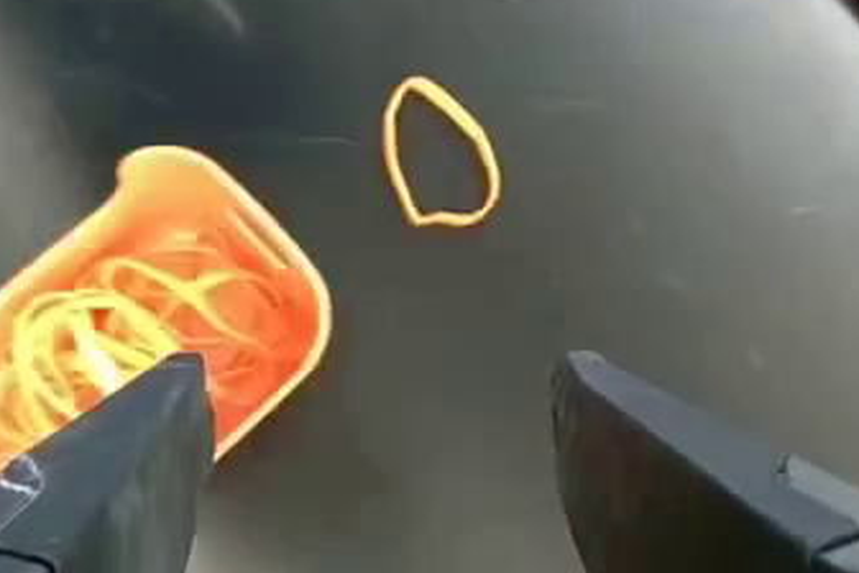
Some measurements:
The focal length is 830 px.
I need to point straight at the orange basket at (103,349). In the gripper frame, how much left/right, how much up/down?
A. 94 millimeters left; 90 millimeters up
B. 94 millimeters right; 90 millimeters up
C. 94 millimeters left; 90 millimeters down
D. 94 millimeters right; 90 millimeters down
C
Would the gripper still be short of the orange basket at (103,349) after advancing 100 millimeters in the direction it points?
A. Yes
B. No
A
